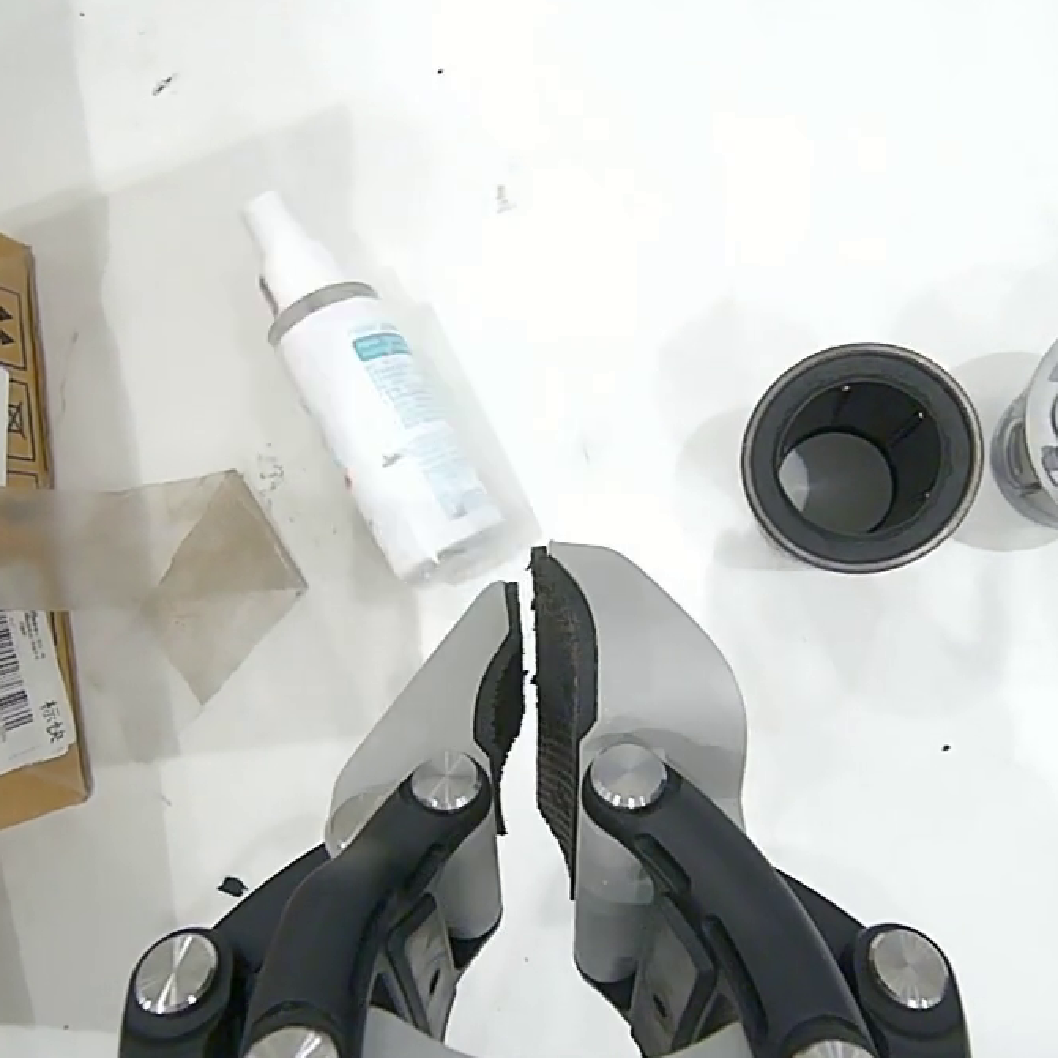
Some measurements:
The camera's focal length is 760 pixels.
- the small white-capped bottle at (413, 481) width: 4.0 centimetres
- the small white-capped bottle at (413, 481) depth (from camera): 25.5 centimetres
